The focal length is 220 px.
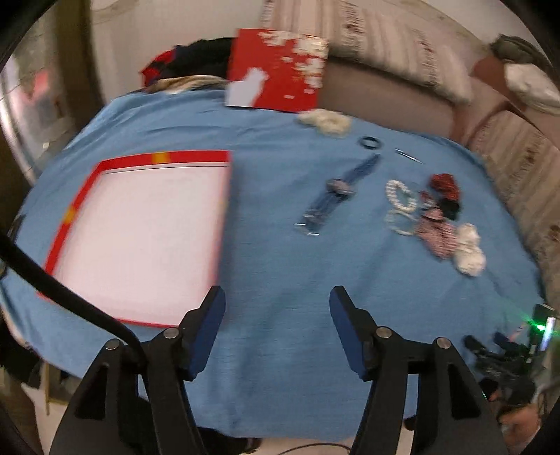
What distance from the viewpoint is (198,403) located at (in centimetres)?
14.5

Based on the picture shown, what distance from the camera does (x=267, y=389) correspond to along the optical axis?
16.2cm

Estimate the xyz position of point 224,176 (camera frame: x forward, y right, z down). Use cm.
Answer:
(30.9, -8.1, -8.7)

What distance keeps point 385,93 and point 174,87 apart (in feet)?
2.23

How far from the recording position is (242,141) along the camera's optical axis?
0.38m

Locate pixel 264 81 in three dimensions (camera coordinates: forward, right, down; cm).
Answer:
(44.7, -3.6, -38.9)

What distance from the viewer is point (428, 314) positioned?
21.3 centimetres

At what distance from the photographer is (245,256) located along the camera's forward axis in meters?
0.24

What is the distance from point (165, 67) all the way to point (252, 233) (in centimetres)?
79.6

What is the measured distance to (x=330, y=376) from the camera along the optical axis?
0.566 ft

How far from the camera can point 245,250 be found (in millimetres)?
247

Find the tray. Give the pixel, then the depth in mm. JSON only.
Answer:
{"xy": [147, 230], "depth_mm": 238}

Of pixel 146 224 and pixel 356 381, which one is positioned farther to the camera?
pixel 146 224

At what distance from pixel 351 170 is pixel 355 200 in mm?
75

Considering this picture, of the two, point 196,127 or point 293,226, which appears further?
point 196,127

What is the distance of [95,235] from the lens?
0.22m

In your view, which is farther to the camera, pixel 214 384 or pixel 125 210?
pixel 125 210

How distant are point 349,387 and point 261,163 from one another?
13.47 inches
